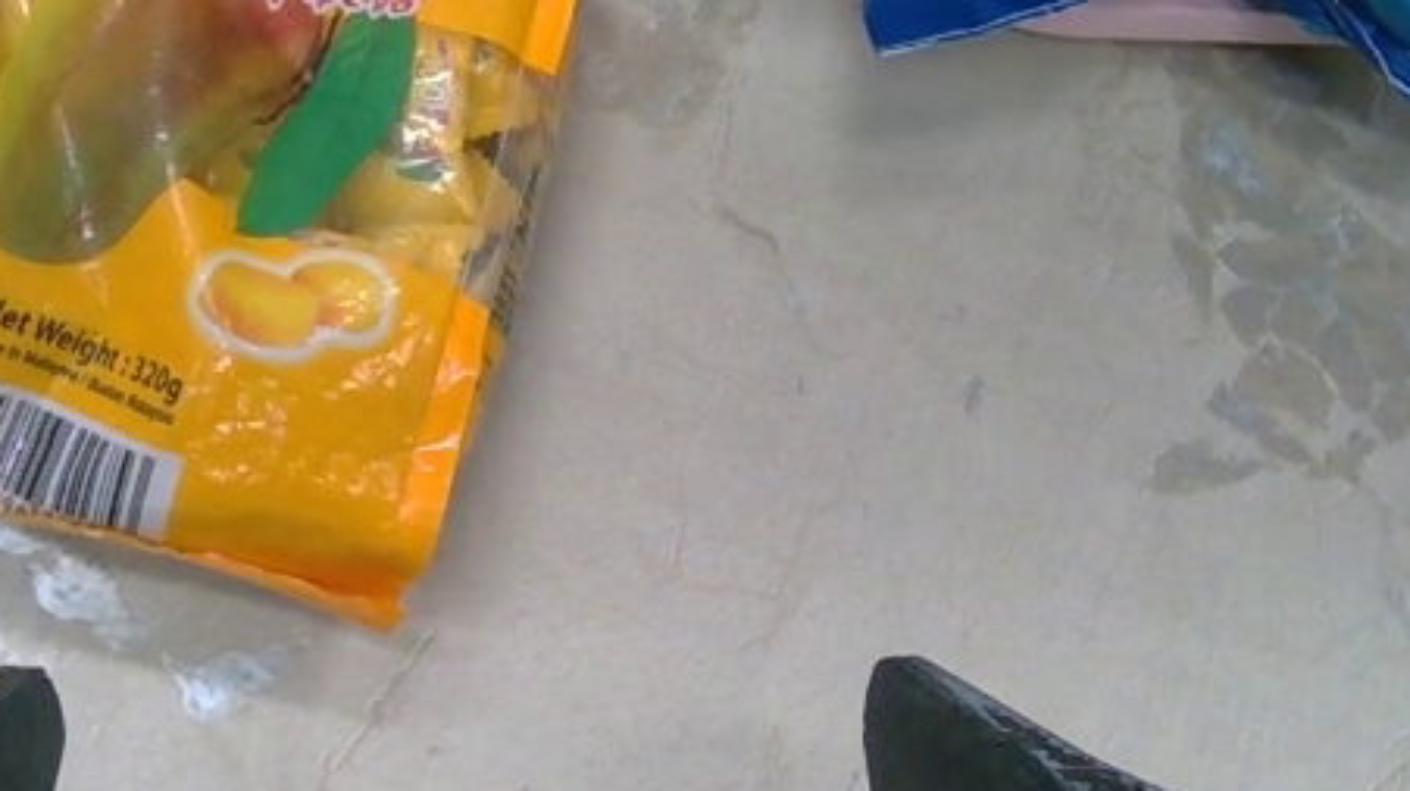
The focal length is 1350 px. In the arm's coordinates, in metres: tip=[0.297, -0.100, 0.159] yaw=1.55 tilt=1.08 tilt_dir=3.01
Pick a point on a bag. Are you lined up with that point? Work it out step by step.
Bag: at (129, 270)
Where the gripper would land if it went straight down: (345, 735)
Error right in the image ≈ -0.046 m
Error up in the image ≈ 0.075 m
Image right, in the arm's axes = (cos(yaw), sin(yaw)) = (cos(1.55), sin(1.55)) = (0.021, 1.000)
Image up, in the arm's axes = (-sin(yaw), cos(yaw)) = (-1.000, 0.021)
Move = error right × image right + error up × image up = -0.046 × (0.021, 1.000) + 0.075 × (-1.000, 0.021) = (-0.076, -0.044) m
New position = tip + move = (0.297, -0.100) + (-0.076, -0.044) = (0.221, -0.144) m
Distance to move = √((-0.076)² + (-0.044)²) = 0.088 m
Lined up (within 0.02 m)? 0.088 ≥ 0.02, so no
